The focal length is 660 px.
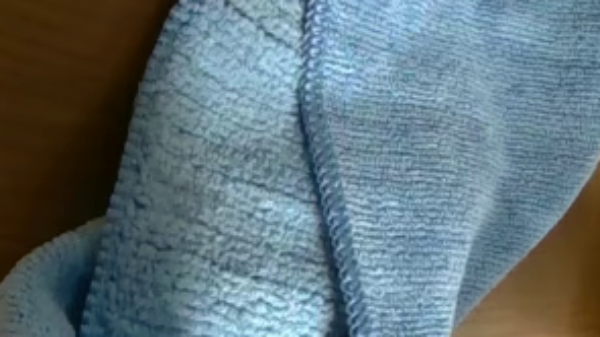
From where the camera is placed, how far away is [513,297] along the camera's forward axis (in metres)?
0.31

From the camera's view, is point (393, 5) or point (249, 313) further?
point (393, 5)

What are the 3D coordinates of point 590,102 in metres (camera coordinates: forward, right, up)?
(0.213, 0.093, 0.021)

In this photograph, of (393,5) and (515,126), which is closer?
(393,5)

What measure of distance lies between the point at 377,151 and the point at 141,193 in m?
0.06

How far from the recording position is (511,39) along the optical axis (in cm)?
20.7

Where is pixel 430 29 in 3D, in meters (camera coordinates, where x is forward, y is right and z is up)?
(0.189, 0.037, 0.039)

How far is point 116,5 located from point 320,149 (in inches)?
2.20

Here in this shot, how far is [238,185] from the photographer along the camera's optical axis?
5.89 inches

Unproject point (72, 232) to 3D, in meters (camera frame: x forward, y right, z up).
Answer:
(0.134, -0.047, -0.013)

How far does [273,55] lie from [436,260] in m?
0.07

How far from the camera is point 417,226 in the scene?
0.549ft

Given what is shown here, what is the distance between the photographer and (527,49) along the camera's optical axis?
0.21 m

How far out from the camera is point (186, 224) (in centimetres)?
14.2

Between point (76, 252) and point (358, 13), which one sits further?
point (358, 13)

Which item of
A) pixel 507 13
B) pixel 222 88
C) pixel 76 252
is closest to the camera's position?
pixel 76 252

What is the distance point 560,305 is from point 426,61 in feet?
0.74

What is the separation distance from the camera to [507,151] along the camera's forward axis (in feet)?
0.67

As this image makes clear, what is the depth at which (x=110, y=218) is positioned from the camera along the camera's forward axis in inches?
5.33

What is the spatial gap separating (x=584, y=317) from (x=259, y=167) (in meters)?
0.31

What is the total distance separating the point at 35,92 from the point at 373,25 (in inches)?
3.44

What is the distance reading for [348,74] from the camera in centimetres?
17.0

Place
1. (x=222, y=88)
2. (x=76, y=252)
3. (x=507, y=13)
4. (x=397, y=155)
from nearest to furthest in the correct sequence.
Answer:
1. (x=76, y=252)
2. (x=222, y=88)
3. (x=397, y=155)
4. (x=507, y=13)
